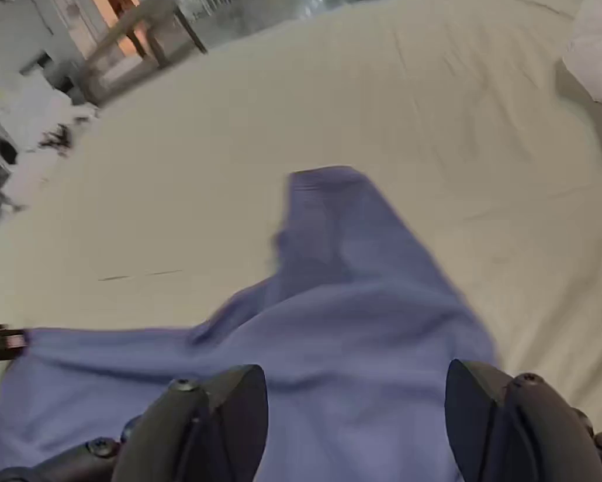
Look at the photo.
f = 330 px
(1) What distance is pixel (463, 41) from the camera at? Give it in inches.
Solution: Looks like 16.5 inches.
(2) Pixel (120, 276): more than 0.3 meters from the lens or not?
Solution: yes
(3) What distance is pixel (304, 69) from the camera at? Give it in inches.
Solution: Around 20.8 inches.
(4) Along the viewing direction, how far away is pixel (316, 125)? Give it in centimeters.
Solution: 40.0 centimeters.
